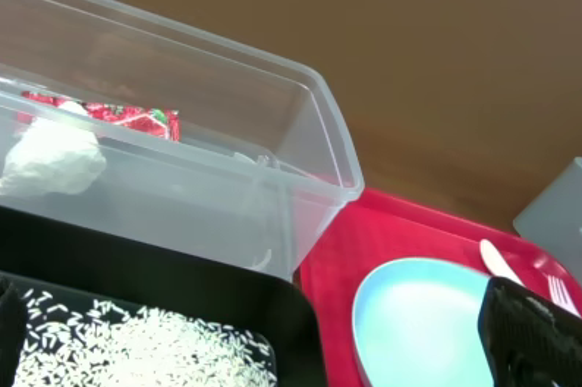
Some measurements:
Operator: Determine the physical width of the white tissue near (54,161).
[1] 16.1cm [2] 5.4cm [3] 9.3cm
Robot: 2
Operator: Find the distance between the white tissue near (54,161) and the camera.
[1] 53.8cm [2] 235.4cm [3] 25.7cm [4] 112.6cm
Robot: 3
